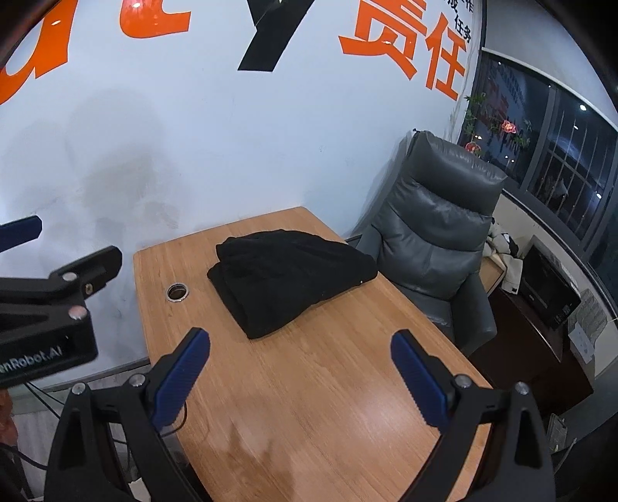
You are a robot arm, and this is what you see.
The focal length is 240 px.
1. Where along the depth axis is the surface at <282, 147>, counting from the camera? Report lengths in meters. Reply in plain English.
The surface at <282, 147> is at a depth of 0.779 m.
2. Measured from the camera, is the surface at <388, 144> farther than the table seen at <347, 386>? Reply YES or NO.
YES
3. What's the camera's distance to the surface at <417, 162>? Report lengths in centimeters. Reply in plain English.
The depth of the surface at <417, 162> is 95.4 cm.
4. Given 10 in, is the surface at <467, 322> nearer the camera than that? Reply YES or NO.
NO
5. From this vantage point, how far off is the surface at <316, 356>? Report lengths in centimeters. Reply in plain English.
From where the picture was taken, the surface at <316, 356> is about 54.0 cm away.
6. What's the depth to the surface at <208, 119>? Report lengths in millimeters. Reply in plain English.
From the lens, the surface at <208, 119> is about 565 mm away.
